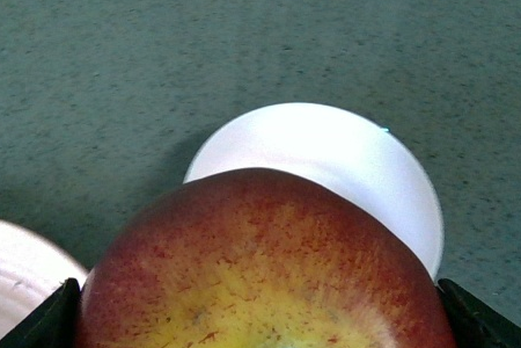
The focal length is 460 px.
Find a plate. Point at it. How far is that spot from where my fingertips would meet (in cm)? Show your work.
Where the fingertips would meet: at (250, 298), depth: about 10.2 cm
Plate: at (324, 144), depth: about 24.6 cm
Ahead = object depth - fingertip depth = 24.6 - 10.2 = 14.4 cm
Right of the fingertips: about 5.2 cm
Down from the fingertips: about -5.1 cm
Straight-line distance = sqrt(ahead^2 + right^2 + down^2) = sqrt(14.4^2 + 5.2^2 + (-5.1)^2) = 16.1 cm
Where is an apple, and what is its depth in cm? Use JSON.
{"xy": [261, 330], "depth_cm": 7.1}
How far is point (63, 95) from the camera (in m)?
0.302
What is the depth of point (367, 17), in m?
0.336
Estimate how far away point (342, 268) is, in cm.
7.4
